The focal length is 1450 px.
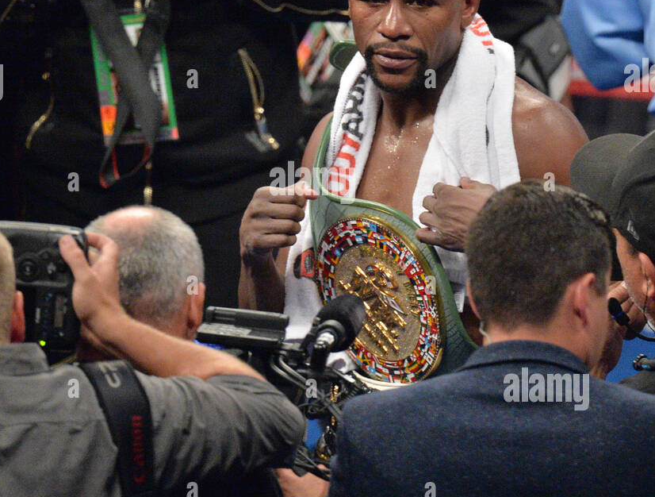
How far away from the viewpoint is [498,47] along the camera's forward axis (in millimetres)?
2829

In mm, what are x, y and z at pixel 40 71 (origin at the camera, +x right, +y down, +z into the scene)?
(-690, -426, 3470)

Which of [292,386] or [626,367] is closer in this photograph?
[292,386]

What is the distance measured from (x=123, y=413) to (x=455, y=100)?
1045mm

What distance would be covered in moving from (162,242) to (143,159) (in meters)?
1.02

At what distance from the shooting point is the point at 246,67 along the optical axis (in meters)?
3.44

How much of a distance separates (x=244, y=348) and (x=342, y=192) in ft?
1.87

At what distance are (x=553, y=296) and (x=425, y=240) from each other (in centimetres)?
57

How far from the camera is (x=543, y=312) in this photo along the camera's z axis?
6.73ft

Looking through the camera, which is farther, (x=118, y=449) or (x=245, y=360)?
(x=245, y=360)

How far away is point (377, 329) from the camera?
273cm

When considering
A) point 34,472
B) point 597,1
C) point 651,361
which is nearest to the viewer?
point 34,472

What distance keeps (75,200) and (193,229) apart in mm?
295

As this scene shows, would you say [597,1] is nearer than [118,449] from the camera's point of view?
No

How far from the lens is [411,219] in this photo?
270 centimetres

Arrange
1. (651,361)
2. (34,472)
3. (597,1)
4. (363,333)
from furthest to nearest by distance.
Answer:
(597,1) → (363,333) → (651,361) → (34,472)

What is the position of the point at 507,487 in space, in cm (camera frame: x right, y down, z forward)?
(24, 32, 194)

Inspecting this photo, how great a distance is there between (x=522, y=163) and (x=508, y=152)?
38mm

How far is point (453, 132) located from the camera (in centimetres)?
274

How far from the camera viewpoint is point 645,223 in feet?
7.92

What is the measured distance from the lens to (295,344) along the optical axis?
2407 millimetres

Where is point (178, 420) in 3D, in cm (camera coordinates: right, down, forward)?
(-21, 24, 205)

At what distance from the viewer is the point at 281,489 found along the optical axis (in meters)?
2.34
